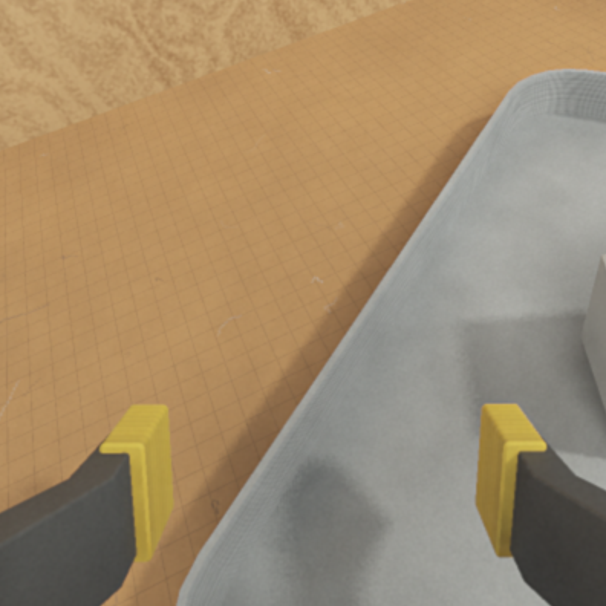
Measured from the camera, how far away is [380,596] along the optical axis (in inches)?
5.57

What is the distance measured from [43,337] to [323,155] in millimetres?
142

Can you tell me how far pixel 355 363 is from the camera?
17.4 centimetres

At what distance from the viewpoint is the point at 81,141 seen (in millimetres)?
317

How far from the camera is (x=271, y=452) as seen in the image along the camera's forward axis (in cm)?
14.9

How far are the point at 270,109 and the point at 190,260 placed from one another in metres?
0.111

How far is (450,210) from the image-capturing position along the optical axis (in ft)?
0.668

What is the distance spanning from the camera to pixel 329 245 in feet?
0.736

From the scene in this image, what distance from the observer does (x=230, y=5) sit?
314mm

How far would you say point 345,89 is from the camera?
0.296 meters

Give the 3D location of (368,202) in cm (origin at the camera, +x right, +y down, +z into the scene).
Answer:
(2.8, -4.3, 23.5)

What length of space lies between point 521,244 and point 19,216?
234 millimetres

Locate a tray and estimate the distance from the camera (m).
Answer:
(406, 389), 0.174 m

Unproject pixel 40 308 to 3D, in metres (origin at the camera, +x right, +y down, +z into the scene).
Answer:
(-0.106, 0.002, 0.238)

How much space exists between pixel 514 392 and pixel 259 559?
8.5 centimetres
